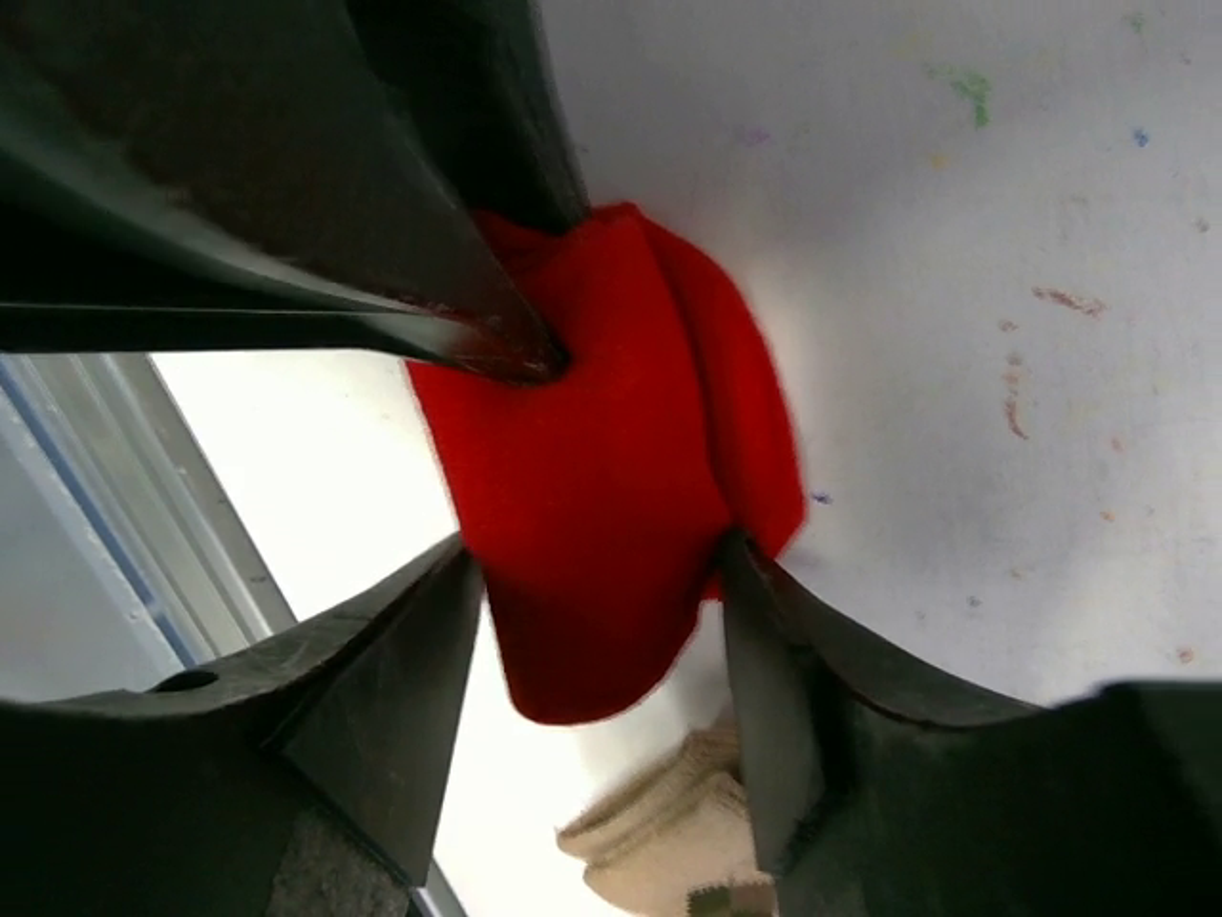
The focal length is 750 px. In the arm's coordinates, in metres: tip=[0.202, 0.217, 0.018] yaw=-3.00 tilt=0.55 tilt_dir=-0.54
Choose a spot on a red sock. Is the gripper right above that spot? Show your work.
Red sock: pixel (611, 478)
Going straight down, the gripper lands at: (599, 547)
Offset right in the picture ≈ 0.010 m
Offset up in the picture ≈ 0.026 m
Picture right, in the arm's axes = (cos(yaw), sin(yaw)) = (cos(-3.00), sin(-3.00)) = (-0.990, -0.141)
Picture up, in the arm's axes = (-sin(yaw), cos(yaw)) = (0.141, -0.990)
Move = offset right × picture right + offset up × picture up = 0.010 × (-0.990, -0.141) + 0.026 × (0.141, -0.990) = (-0.006, -0.027) m
Target = tip + move = (0.202, 0.217) + (-0.006, -0.027) = (0.196, 0.190) m
Length of the move = √((-0.006)² + (-0.027)²) = 0.028 m
Lined up (within 0.02 m)? 0.028 ≥ 0.02, so no
